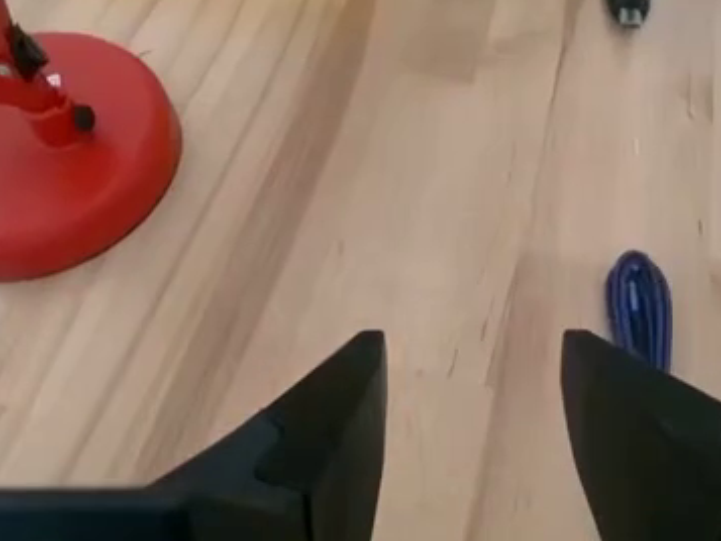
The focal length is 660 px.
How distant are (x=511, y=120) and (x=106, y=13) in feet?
0.86

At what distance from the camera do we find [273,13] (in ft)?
1.35

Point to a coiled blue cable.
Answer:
(637, 303)

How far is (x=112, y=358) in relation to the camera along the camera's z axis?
307mm

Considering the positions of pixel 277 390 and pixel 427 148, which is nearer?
pixel 277 390

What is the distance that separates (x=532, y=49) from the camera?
1.268 ft

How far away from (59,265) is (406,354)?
172 mm

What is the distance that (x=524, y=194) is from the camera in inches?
13.25

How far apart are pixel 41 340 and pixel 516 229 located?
0.23m

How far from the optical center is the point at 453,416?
0.931 feet

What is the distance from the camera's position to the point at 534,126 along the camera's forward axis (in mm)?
358

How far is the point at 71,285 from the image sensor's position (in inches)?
12.86

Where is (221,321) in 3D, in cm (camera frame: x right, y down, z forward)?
(-6.4, 2.4, 31.3)

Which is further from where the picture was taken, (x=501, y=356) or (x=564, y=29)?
(x=564, y=29)

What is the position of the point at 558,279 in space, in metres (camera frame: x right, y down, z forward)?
(0.097, 0.004, 0.312)

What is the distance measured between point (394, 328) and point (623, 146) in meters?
0.17

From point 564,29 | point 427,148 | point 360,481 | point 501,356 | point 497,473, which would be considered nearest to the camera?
point 360,481

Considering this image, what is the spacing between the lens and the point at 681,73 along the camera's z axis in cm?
37.1
